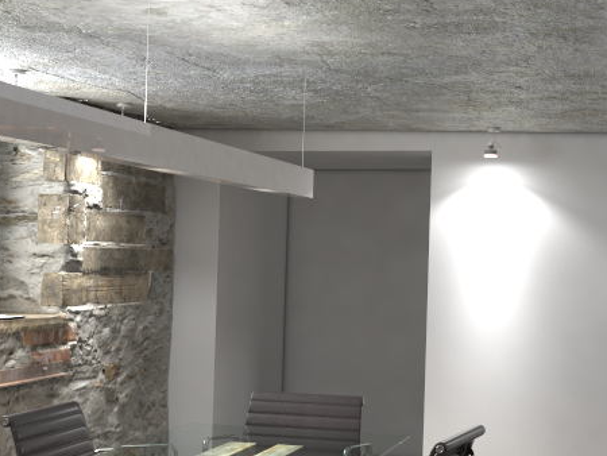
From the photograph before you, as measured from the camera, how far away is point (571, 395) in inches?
263

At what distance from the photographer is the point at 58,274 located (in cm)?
610

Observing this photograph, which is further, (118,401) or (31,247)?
(118,401)

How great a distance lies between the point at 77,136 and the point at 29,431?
1.60 metres

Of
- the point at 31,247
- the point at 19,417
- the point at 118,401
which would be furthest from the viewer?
the point at 118,401

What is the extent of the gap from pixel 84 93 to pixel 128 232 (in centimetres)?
106

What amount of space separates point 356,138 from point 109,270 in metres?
1.63

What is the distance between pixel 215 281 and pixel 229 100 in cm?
165

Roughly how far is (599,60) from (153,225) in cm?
344

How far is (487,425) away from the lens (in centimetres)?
682

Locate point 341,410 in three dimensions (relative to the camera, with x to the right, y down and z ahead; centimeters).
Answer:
(16, 74, 481)

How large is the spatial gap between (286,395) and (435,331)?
2.18 metres

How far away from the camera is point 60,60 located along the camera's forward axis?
195 inches

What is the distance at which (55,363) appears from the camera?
19.6ft

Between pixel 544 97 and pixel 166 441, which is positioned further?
pixel 544 97

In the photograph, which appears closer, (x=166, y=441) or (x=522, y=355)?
(x=166, y=441)

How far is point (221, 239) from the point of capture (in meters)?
7.38

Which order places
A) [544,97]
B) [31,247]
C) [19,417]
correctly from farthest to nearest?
[31,247] > [544,97] > [19,417]

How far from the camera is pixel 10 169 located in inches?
244

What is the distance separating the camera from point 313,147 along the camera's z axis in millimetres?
7168

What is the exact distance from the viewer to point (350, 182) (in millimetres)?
8510

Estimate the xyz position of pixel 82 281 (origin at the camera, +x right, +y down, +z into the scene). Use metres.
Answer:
(-1.11, 0.27, 6.28)

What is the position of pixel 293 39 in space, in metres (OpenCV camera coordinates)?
(-0.03, -0.66, 4.22)
